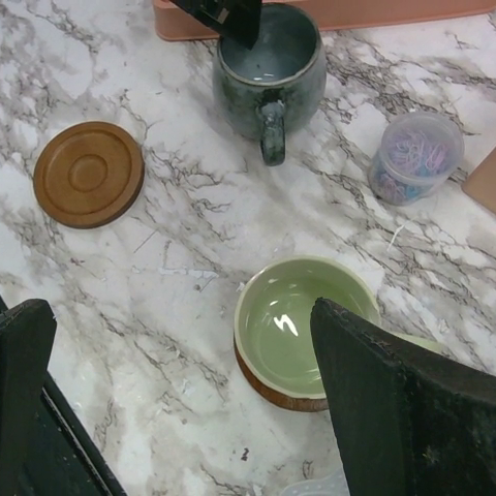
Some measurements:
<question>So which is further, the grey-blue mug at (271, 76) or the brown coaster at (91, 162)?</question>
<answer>The brown coaster</answer>
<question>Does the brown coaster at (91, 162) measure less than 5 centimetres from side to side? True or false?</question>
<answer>False</answer>
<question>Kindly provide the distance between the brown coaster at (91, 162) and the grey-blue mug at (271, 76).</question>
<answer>About 18.7 centimetres</answer>
